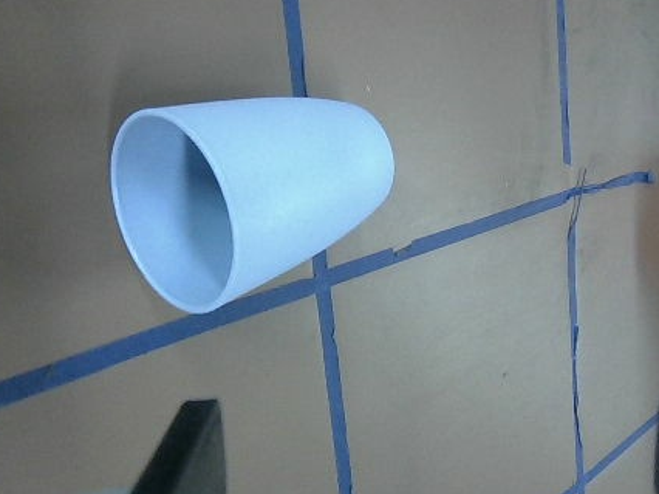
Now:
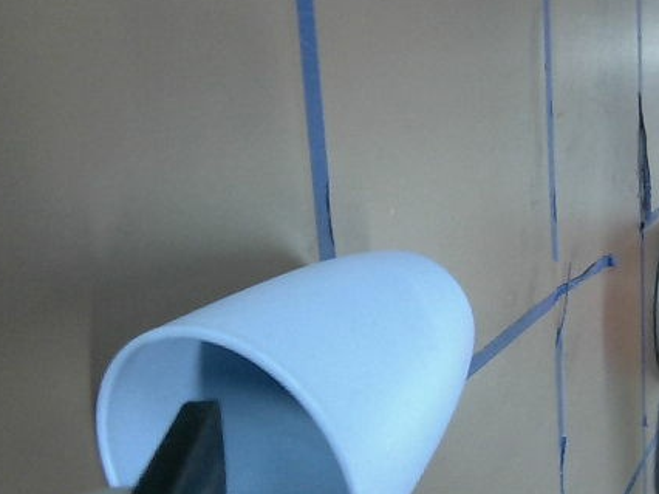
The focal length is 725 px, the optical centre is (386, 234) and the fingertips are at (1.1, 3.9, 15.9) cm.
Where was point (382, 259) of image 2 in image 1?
[317, 101]
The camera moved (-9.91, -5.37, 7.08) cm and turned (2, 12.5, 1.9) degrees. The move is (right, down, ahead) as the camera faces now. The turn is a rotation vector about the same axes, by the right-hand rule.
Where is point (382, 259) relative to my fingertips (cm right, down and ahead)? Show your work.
Match in image 1: (317, 101)
Lens distortion: small
Without the rotation = (317, 101) rotated by (-2, -12.5, -1.9) degrees = (148, 127)
Disparity in x = 148 - 382 = -234 px
Pixels from centre = 148 - 386 = -238 px
Depth = (focal length · move right - pixels from centre · move ahead) / disparity = (725 · (-9.91) - (-238) · 7.08) / (-234) = (-7184.75 - (-1685.04)) / (-234) = -5499.71 / (-234) = 23.5 cm
Right of the camera = (x - centre x) · depth / focal length = (382 - 386) · 23.5 / 725 = -0.1 cm
Down from the camera = (y - centre y) · depth / focal length = (259 - 234) · 23.5 / 725 = 0.8 cm
From the fingertips = (right, down, depth) - fingertips = (-0.1, 0.8, 23.5) - (1.1, 3.9, 15.9) = (-1.2, -3.1, 7.6) cm
Is that point where the fingertips would close? no
